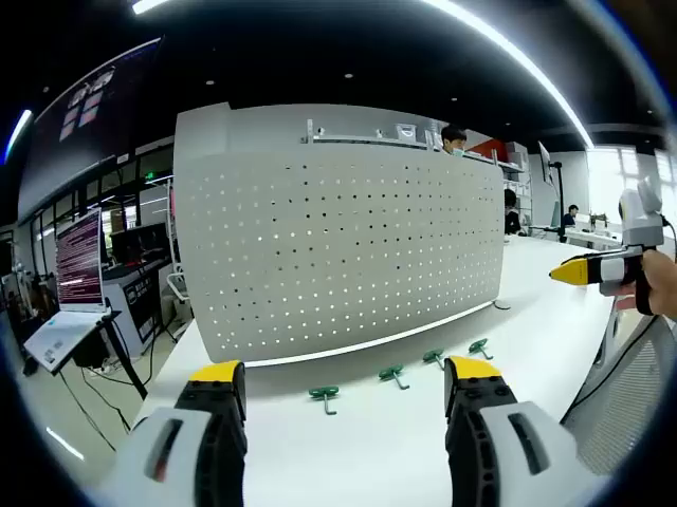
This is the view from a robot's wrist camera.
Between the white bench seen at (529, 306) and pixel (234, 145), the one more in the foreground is the white bench seen at (529, 306).
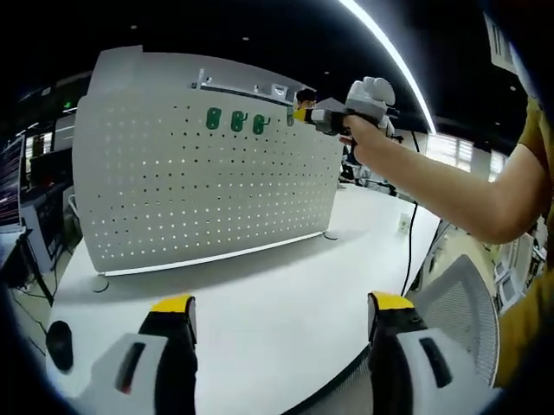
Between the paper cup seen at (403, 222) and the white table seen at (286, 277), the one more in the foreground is the white table.
